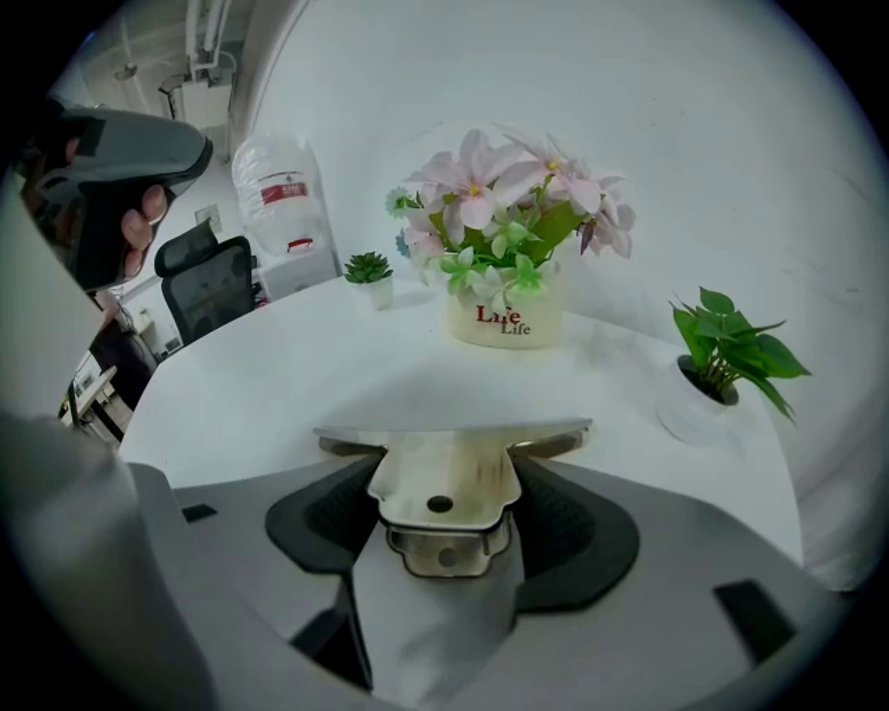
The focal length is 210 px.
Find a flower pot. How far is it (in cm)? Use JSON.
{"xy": [532, 320], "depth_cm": 18.1}
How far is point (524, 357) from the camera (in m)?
0.19
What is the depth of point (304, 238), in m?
0.69
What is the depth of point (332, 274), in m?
0.78
